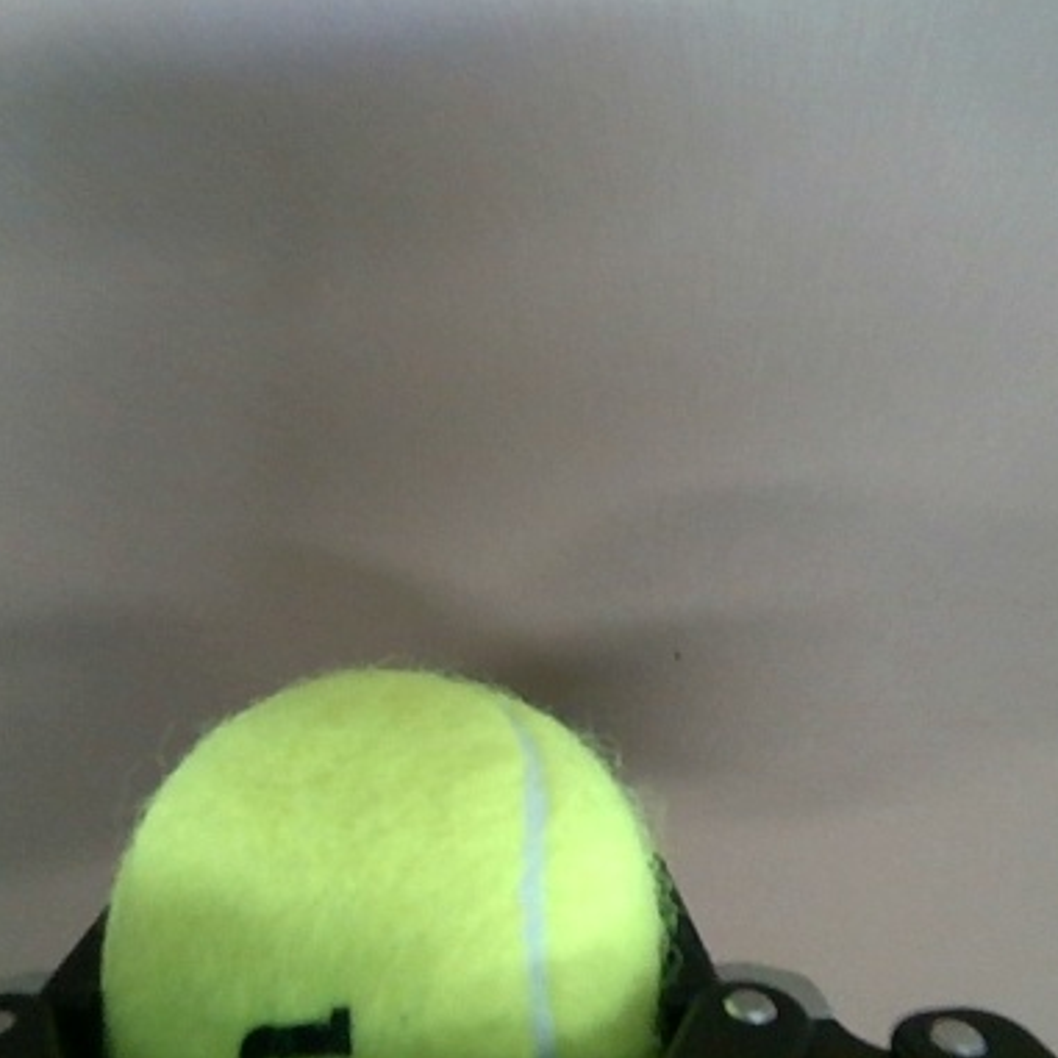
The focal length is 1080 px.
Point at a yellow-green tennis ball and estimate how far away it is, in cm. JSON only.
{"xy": [384, 951], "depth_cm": 10.5}
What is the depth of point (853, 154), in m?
0.158
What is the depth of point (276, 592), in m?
0.191
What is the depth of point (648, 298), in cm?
16.7
